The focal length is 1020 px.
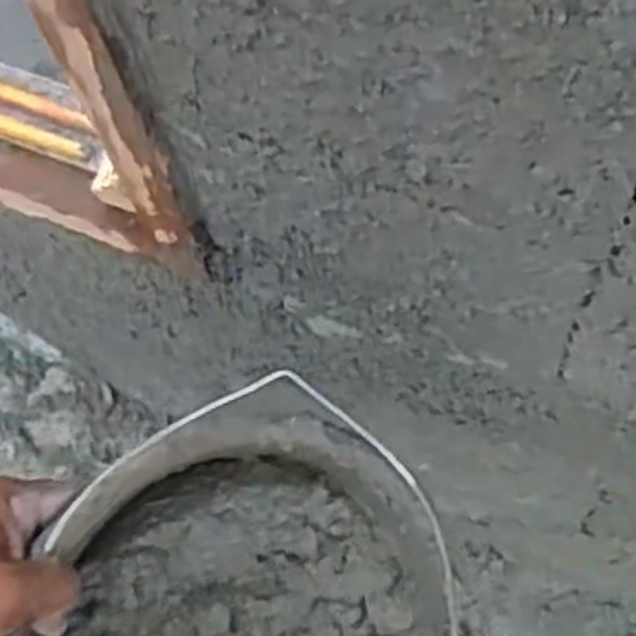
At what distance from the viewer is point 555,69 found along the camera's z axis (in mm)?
402

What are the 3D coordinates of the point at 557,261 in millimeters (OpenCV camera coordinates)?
(129, -31, 545)

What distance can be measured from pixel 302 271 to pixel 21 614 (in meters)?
0.339

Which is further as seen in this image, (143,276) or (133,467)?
(143,276)

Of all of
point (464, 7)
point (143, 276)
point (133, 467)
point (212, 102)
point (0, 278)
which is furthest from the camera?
point (0, 278)

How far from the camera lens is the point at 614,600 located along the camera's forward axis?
49.93 inches

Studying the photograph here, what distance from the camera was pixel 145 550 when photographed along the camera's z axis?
54.4 cm

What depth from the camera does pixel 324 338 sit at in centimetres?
84.1

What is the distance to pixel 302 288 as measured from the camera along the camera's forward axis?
76.8 centimetres

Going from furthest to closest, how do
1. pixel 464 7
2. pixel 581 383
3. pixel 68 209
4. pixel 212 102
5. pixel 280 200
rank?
pixel 68 209 > pixel 581 383 > pixel 280 200 > pixel 212 102 > pixel 464 7

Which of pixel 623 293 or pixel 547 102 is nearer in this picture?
pixel 547 102

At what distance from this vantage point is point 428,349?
0.761m

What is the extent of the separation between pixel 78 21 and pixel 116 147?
13.5 cm

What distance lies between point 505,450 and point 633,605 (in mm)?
475

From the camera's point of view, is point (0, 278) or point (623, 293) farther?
point (0, 278)

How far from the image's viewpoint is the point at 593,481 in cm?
88.1

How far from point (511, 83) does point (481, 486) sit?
68.3 cm

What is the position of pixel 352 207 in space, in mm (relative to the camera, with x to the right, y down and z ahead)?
(20, -65, 597)

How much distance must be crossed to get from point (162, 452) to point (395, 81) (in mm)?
211

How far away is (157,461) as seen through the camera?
0.505 m

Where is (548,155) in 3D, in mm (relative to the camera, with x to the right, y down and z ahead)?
(105, -74, 457)

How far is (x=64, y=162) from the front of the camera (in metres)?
0.812

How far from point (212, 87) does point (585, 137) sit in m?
0.208
